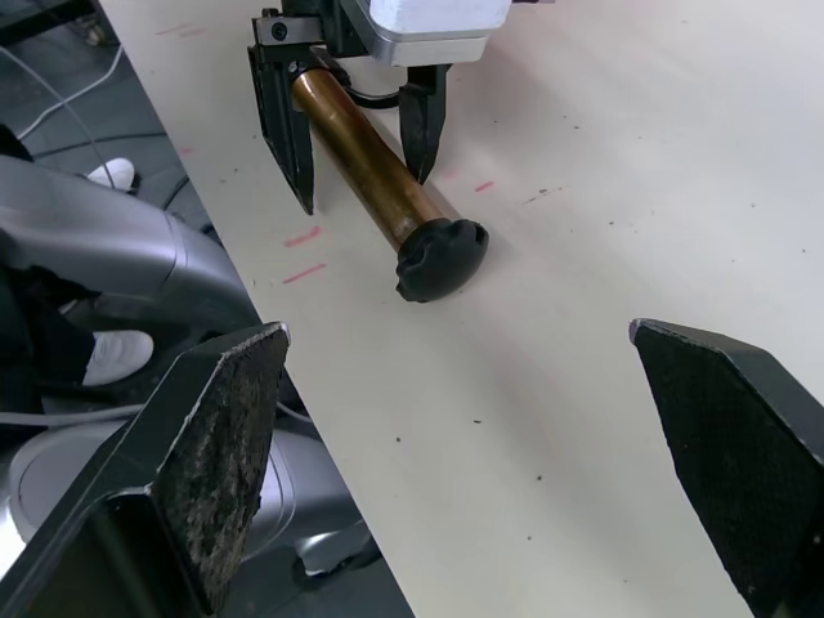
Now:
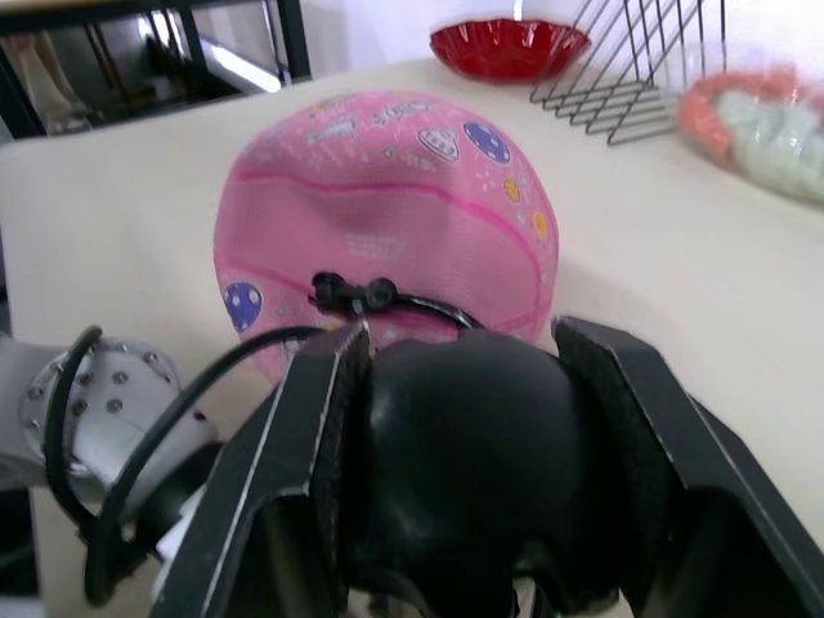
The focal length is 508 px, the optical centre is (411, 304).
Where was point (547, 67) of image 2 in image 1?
out of view
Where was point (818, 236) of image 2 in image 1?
out of view
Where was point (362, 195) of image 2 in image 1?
out of view
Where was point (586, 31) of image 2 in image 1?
out of view
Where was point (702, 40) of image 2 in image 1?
out of view
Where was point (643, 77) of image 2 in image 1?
out of view
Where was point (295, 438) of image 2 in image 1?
on the gripper
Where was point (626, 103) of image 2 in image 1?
out of view
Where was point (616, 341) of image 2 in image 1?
on the gripper
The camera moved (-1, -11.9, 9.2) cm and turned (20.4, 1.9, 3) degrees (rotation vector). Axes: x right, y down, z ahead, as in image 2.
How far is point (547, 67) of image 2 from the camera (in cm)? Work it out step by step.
Match in image 1: out of view, so can't triangulate
Depth by eye: about 68.7 cm
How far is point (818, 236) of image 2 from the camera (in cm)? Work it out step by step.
Match in image 1: out of view, so can't triangulate
Depth by eye: about 42.5 cm
